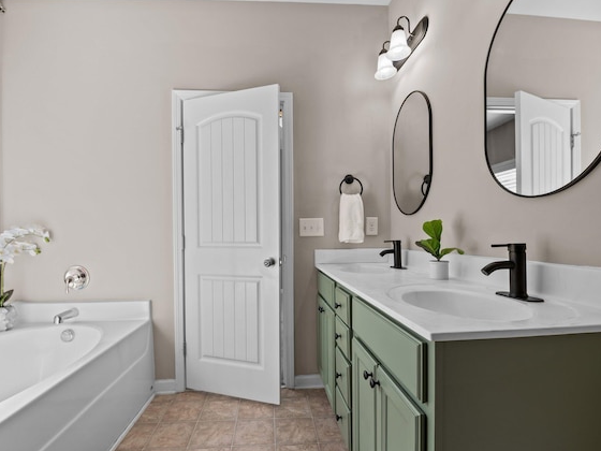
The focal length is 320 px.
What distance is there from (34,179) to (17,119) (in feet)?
1.34

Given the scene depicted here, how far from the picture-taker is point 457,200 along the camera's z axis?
1532 mm

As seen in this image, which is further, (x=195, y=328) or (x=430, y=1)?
(x=195, y=328)

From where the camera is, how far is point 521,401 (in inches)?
29.3

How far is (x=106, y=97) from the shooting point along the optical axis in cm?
211

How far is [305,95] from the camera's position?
7.31 feet

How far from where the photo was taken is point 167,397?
2.08 metres

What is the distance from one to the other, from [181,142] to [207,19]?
33.8 inches

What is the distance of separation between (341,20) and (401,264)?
1.71 m

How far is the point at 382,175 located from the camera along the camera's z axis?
2.28m

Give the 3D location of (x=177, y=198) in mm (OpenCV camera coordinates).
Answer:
(-822, -182, 2119)

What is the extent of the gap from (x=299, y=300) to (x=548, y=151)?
161 cm

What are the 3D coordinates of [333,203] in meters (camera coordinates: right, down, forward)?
(0.22, -0.15, 2.24)

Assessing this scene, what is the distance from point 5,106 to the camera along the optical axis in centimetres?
205

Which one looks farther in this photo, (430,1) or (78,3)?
(78,3)

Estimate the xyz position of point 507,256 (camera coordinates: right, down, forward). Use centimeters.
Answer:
(76, 11, 122)

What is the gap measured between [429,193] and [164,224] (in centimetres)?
167

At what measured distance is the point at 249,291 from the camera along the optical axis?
2.04 meters

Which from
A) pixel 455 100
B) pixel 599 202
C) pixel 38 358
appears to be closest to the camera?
pixel 599 202

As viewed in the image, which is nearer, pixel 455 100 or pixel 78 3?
pixel 455 100

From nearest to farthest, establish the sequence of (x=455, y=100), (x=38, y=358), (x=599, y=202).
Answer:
(x=599, y=202)
(x=455, y=100)
(x=38, y=358)

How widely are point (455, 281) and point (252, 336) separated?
4.10 ft

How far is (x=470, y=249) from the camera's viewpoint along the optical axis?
4.69ft
